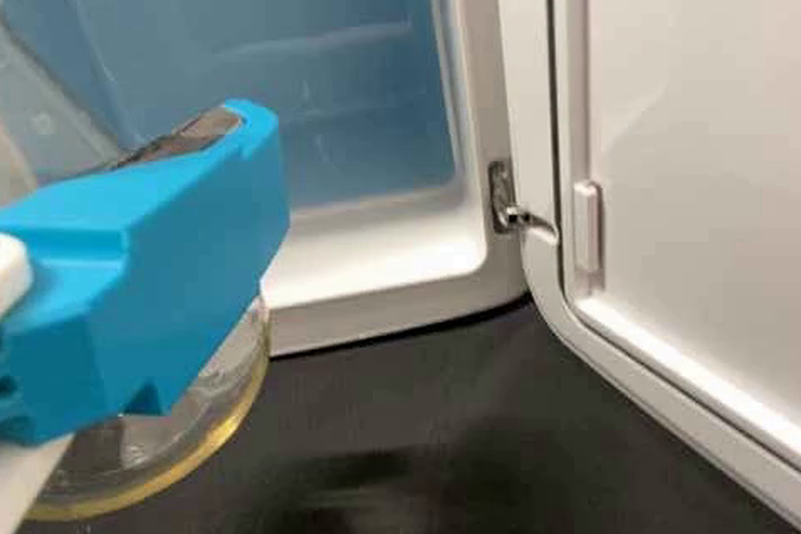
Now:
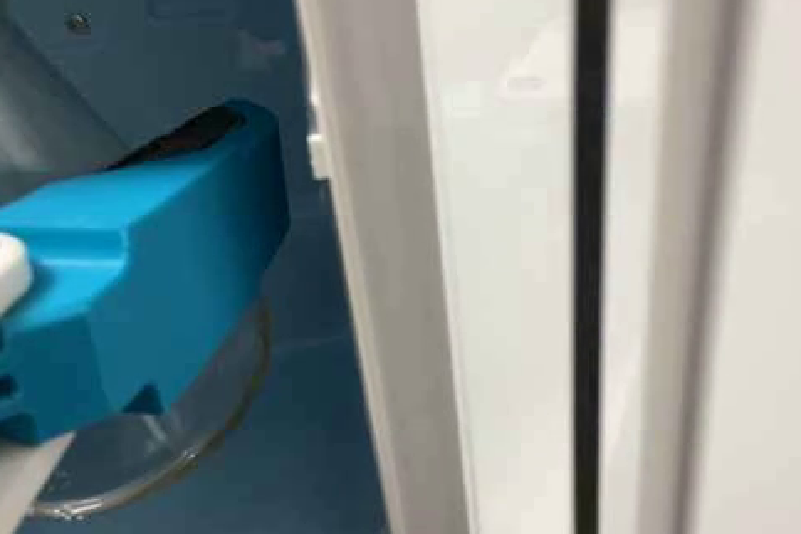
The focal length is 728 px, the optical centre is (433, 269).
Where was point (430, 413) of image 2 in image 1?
out of view
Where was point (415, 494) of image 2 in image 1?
[476, 47]
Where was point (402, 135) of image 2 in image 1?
out of view
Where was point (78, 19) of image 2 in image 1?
out of view
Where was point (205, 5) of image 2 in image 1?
out of view
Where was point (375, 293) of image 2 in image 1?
out of view
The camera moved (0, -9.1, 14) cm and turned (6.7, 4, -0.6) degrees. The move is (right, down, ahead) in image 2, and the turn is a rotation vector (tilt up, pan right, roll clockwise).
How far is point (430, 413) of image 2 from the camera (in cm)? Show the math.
Same point in image 1: out of view, so can't triangulate
Depth by eye ≈ 12.5 cm
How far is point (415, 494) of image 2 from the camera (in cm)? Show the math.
Same point in image 1: (476, 47)
Lens distortion: small
Without the rotation = (476, 47) rotated by (-6.7, -4, 0.6) degrees = (426, 138)
Disparity in y = 138 − 494 = -356 px
Pixels from centre = 138 − 269 = -131 px
Depth = (focal length × move down − pixels from centre × move ahead) / disparity = (728 × (-9.1) − (-131) × 14) / (-356) = (-6624.8 − (-1834)) / (-356) = -4790.8 / (-356) = 13.5 cm
